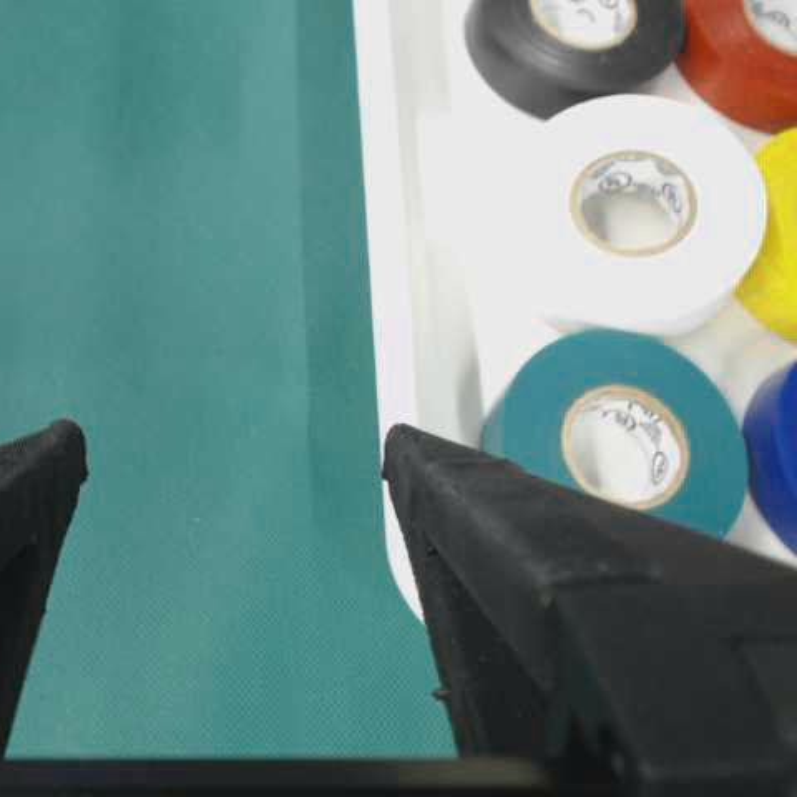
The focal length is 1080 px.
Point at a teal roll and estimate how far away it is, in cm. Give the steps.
Location: (550, 407)
Endpoints: (513, 379), (746, 458)
Size in pixels = √((746 - 513)² + (458 - 379)²) = 246 px
Real size ≈ 7.0 cm
Depth = focal length · real size / size in pixels = 1080 · 7.0 / 246 = 30.7 cm
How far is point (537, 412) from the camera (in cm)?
30.4
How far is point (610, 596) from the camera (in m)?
0.09
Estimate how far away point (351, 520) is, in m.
0.31
